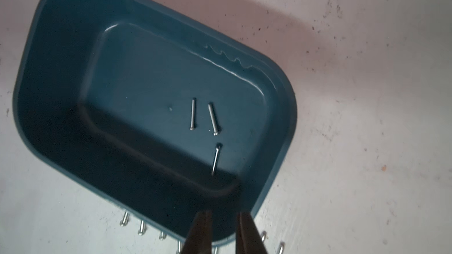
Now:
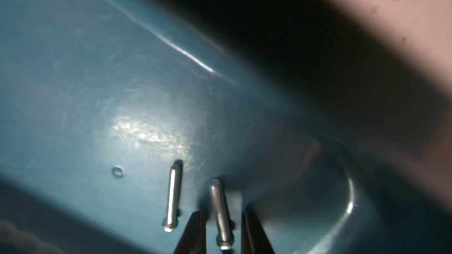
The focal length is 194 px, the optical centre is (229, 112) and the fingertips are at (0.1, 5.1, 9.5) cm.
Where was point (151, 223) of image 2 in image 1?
[184, 133]
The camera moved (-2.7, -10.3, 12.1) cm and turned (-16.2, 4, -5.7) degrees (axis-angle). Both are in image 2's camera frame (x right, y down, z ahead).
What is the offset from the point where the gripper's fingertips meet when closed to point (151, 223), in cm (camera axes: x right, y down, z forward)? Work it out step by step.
Match in image 1: (184, 133)
Lens distortion: small
With the camera's turn undone = (184, 133) rotated by (16.2, -4, 5.7) degrees = (170, 72)
Shift in y = 72 − 223 = -151 px
Pixels from centre = 72 − 112 = -40 px
Depth = (focal length × move down − pixels from centre × move ahead) / shift = (194 × (-10.3) − (-40) × 12.1) / (-151) = (-1998.2 − (-484)) / (-151) = -1514.2 / (-151) = 10.0 cm
Right of the camera ≈ -4.1 cm
Down from the camera ≈ 5.3 cm
From the fingertips = (right, down, depth) − fingertips = (-4.1, 5.3, 10.0) − (0.1, 5.1, 9.5) = (-4.2, 0.2, 0.5) cm
Would the fingertips close on that exact spot? maybe
